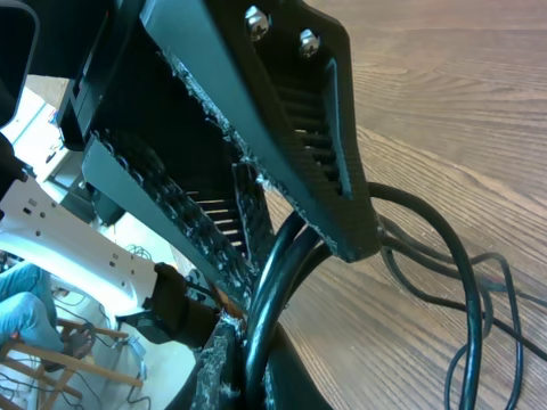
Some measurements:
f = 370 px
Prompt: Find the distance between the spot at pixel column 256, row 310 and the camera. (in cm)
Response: It's 8.2 centimetres away.

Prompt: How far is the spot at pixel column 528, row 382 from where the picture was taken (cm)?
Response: The camera is 30.3 centimetres from the spot at pixel column 528, row 382.

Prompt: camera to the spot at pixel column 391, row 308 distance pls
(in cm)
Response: Looks like 41.0 centimetres.

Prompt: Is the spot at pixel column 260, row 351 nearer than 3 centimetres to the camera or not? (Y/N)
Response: N

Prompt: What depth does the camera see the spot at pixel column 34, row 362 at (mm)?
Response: It's about 1580 millimetres away.

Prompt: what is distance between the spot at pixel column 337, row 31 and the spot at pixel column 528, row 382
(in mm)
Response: Approximately 332 millimetres.

